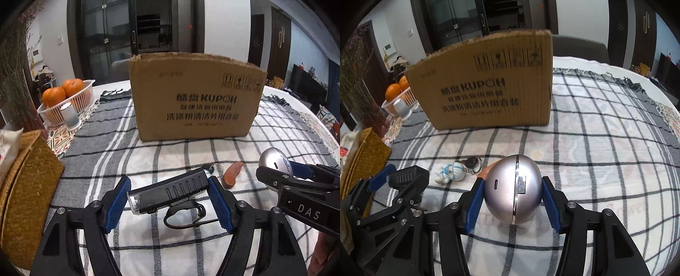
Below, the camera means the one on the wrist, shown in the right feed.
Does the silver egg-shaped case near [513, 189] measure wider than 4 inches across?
No.

